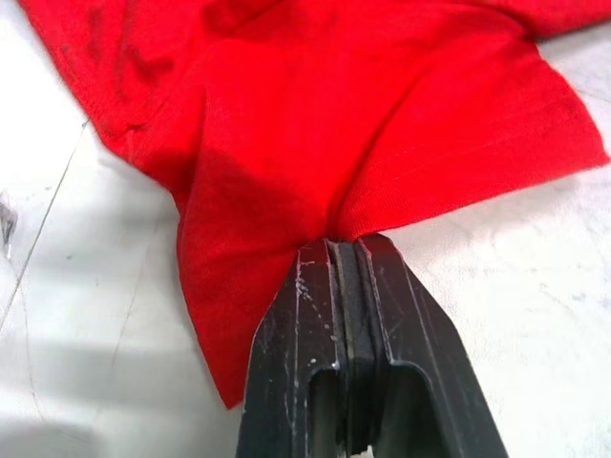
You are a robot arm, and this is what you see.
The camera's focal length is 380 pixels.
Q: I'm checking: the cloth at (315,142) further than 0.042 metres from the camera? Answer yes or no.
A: Yes
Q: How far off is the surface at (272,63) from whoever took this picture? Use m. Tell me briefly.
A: It's about 0.117 metres away.
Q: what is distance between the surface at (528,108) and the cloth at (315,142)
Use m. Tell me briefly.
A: Approximately 0.060 metres.
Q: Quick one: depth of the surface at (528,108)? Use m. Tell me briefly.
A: 0.103 metres from the camera.
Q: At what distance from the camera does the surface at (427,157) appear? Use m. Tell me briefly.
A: Somewhere near 0.097 metres.
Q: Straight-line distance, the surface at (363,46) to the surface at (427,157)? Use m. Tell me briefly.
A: Just about 0.044 metres.
